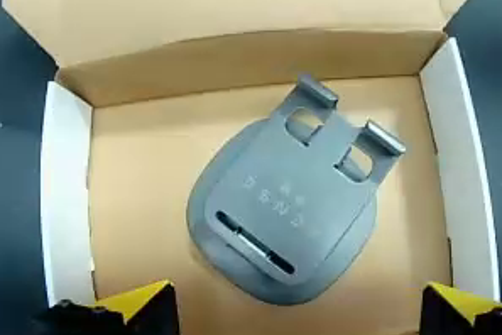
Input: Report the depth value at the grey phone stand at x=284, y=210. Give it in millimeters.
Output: Roughly 149 millimeters.
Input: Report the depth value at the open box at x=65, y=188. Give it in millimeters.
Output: Roughly 147 millimeters.
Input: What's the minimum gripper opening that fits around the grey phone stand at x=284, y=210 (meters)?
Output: About 0.083 meters across.
